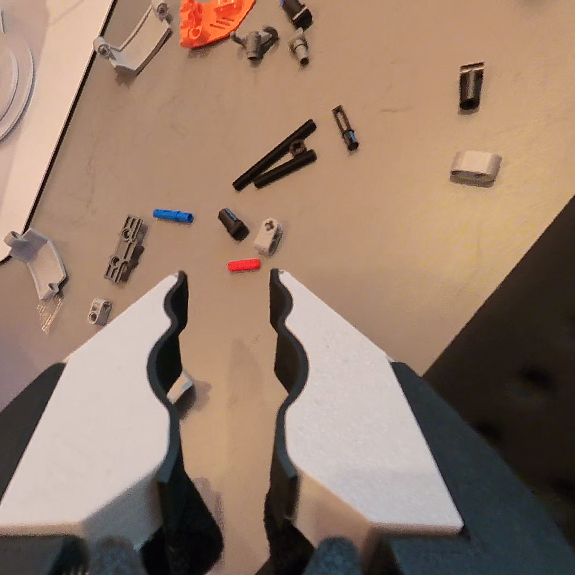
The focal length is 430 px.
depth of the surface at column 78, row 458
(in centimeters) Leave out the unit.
6.6

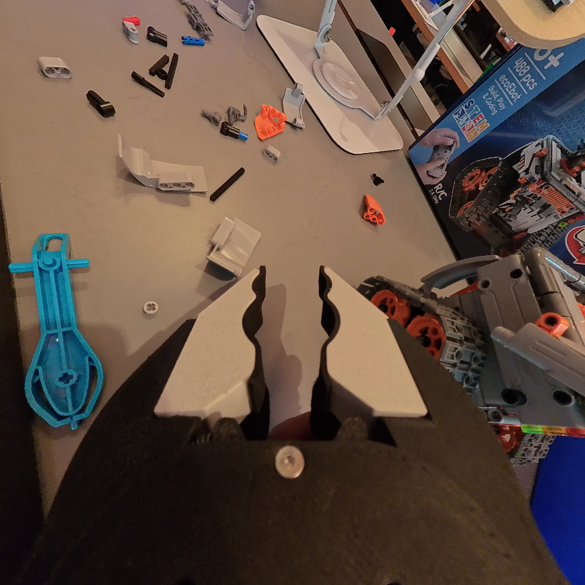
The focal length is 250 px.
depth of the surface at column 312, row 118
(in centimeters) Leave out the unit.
29.7

